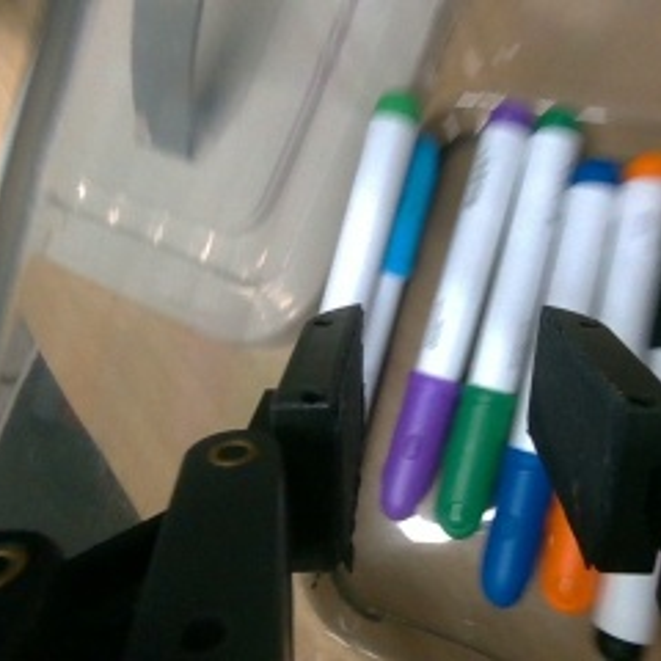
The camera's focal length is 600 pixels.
The purple marker seen at 433,384 measures 0.6 in across.
The maximum extent of the purple marker seen at 433,384 is roughly 5.3 in.
Seen from the camera, the purple marker seen at 433,384 lies at a depth of 7.3 in.
